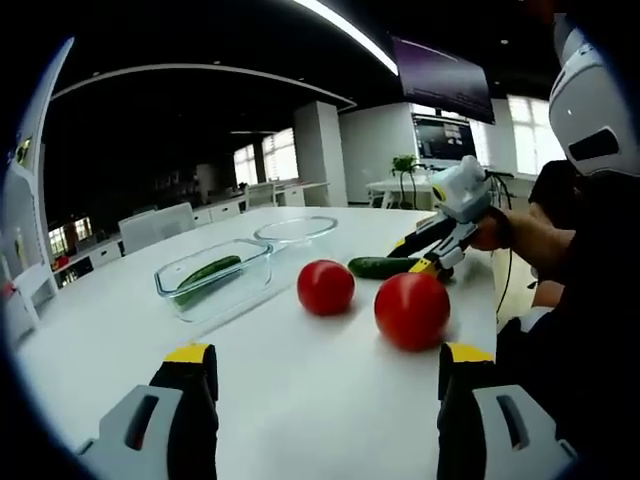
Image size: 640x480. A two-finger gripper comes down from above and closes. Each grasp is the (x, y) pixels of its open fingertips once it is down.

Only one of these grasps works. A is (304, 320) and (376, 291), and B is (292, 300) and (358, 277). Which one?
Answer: B

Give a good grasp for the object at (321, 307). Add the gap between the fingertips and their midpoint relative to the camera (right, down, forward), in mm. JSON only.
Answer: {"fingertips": [[292, 287], [360, 289]], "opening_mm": 83, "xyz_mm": [-2, 54, 246]}

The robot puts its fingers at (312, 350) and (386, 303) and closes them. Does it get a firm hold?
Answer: No

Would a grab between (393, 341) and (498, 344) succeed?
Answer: No

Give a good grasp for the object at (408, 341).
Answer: [[365, 306], [457, 308]]

